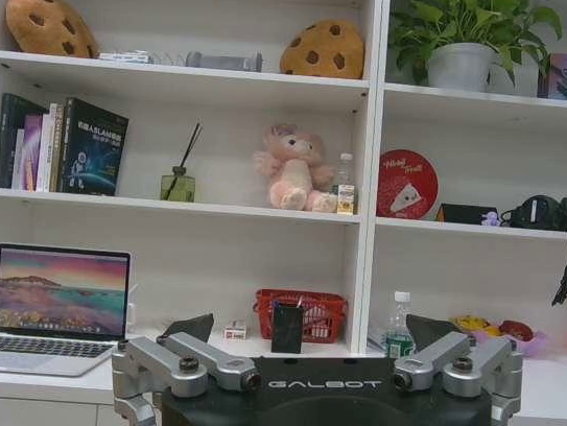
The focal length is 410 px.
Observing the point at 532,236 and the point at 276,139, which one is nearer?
the point at 532,236

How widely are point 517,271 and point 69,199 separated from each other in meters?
1.259

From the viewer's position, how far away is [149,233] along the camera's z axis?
1.221 metres

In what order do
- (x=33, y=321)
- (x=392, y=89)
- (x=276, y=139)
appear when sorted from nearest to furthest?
(x=33, y=321), (x=392, y=89), (x=276, y=139)

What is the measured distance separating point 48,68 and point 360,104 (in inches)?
32.14

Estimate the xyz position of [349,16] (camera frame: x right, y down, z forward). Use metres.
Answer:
(0.198, -0.595, 1.246)

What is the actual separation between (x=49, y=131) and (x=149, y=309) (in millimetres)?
559

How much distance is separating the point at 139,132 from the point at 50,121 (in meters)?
0.242

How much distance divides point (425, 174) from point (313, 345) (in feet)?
1.883

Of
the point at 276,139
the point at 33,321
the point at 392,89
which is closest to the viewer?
the point at 33,321

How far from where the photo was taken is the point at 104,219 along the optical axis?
4.018 ft

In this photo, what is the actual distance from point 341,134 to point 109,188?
2.310 ft

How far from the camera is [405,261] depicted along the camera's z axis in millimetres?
1224

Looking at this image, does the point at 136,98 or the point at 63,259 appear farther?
the point at 136,98

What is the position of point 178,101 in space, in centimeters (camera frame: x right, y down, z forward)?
(-31.4, -33.0, 122.7)

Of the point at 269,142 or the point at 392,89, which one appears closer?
the point at 392,89

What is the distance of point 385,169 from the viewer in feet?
3.841

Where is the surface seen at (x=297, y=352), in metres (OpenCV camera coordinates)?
(0.031, 0.326, 0.940)

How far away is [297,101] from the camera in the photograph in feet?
3.778

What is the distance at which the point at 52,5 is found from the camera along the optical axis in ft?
3.552

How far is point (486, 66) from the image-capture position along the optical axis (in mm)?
1051

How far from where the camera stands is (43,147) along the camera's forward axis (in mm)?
1058

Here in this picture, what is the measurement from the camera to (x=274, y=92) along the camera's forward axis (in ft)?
3.585
